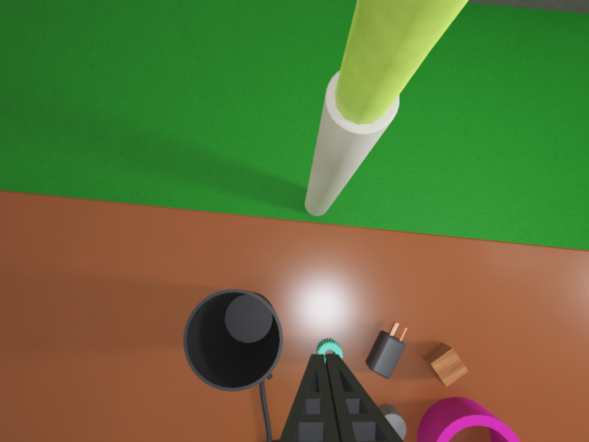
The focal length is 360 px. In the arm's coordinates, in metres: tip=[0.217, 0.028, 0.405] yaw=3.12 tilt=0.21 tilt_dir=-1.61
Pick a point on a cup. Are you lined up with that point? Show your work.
Cup: at (233, 340)
Going straight down, the gripper lands at: (303, 288)
Gap right in the picture ≈ -0.083 m
Gap up in the picture ≈ -0.058 m
Picture right, in the arm's axes = (cos(yaw), sin(yaw)) = (cos(3.12), sin(3.12)) = (-1.000, 0.022)
Picture up, in the arm's axes = (-sin(yaw), cos(yaw)) = (-0.022, -1.000)
Move = gap right * picture right + gap up * picture up = -0.083 * (-1.000, 0.022) + (-0.058) * (-0.022, -1.000) = (0.084, 0.056) m
Target = tip + move = (0.217, 0.028) + (0.084, 0.056) = (0.301, 0.084) m
Length of the move = sqrt(0.084^2 + 0.056^2) = 0.101 m
Lined up (within 0.02 m)? 0.101 >= 0.02, so no
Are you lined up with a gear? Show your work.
Gear: at (329, 345)
Going straight down, the gripper lands at: (303, 288)
Gap right in the picture ≈ 0.027 m
Gap up in the picture ≈ -0.061 m
Picture right, in the arm's axes = (cos(yaw), sin(yaw)) = (cos(3.12), sin(3.12)) = (-1.000, 0.022)
Picture up, in the arm's axes = (-sin(yaw), cos(yaw)) = (-0.022, -1.000)
Move = gap right * picture right + gap up * picture up = 0.027 * (-1.000, 0.022) + (-0.061) * (-0.022, -1.000) = (-0.026, 0.062) m
Target = tip + move = (0.217, 0.028) + (-0.026, 0.062) = (0.191, 0.090) m
Length of the move = sqrt((-0.026)^2 + 0.062^2) = 0.067 m
Lined up (within 0.02 m)? 0.067 >= 0.02, so no
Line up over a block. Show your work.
Block: at (444, 363)
Going straight down, the gripper lands at: (303, 288)
Gap right in the picture ≈ 0.153 m
Gap up in the picture ≈ -0.082 m
Picture right, in the arm's axes = (cos(yaw), sin(yaw)) = (cos(3.12), sin(3.12)) = (-1.000, 0.022)
Picture up, in the arm's axes = (-sin(yaw), cos(yaw)) = (-0.022, -1.000)
Move = gap right * picture right + gap up * picture up = 0.153 * (-1.000, 0.022) + (-0.082) * (-0.022, -1.000) = (-0.151, 0.085) m
Target = tip + move = (0.217, 0.028) + (-0.151, 0.085) = (0.066, 0.113) m
Length of the move = sqrt((-0.151)^2 + 0.085^2) = 0.173 m
Lined up before the move (within 0.02 m)? 0.173 >= 0.02, so no
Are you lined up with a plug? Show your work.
Plug: at (386, 352)
Going straight down, the gripper lands at: (303, 288)
Gap right in the picture ≈ 0.090 m
Gap up in the picture ≈ -0.069 m
Picture right, in the arm's axes = (cos(yaw), sin(yaw)) = (cos(3.12), sin(3.12)) = (-1.000, 0.022)
Picture up, in the arm's axes = (-sin(yaw), cos(yaw)) = (-0.022, -1.000)
Move = gap right * picture right + gap up * picture up = 0.090 * (-1.000, 0.022) + (-0.069) * (-0.022, -1.000) = (-0.088, 0.071) m
Target = tip + move = (0.217, 0.028) + (-0.088, 0.071) = (0.129, 0.099) m
Length of the move = sqrt((-0.088)^2 + 0.071^2) = 0.113 m
Lined up (within 0.02 m)? 0.113 >= 0.02, so no
